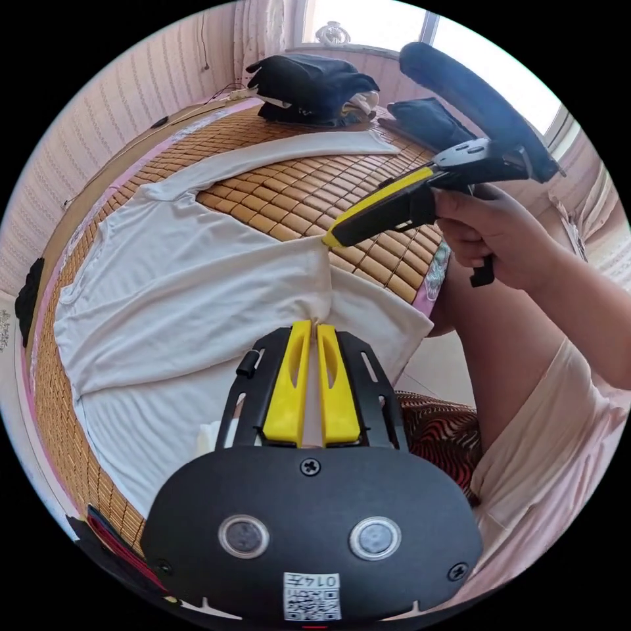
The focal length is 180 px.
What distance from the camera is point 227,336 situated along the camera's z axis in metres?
0.158

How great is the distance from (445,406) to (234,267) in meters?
0.452

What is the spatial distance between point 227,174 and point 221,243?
15.2 centimetres

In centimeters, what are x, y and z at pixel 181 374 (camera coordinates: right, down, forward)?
(-13.4, 5.0, 14.8)

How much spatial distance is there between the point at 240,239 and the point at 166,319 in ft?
0.393

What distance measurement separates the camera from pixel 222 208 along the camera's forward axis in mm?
205

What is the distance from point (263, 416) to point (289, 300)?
0.119 metres

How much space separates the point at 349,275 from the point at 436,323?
228 millimetres

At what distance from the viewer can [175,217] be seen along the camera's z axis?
0.662 feet

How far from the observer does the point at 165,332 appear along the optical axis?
0.154 meters

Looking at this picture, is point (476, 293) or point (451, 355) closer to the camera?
point (476, 293)

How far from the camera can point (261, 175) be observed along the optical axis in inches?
8.85

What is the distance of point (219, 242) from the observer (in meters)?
0.186

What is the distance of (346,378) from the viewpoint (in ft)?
0.273

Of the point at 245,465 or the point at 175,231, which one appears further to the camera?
the point at 175,231

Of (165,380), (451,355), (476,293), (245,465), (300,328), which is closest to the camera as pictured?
(245,465)

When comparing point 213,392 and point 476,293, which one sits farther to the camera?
point 476,293

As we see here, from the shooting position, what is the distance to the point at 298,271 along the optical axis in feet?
0.563

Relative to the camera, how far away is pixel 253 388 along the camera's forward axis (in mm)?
75

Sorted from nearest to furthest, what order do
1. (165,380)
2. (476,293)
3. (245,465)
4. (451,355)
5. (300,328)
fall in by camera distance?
(245,465) → (300,328) → (165,380) → (476,293) → (451,355)

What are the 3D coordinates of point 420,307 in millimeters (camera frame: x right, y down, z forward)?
(121, -18, 199)

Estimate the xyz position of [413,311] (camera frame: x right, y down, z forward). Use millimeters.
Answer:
(94, -11, 169)

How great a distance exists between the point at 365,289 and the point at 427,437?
0.898ft
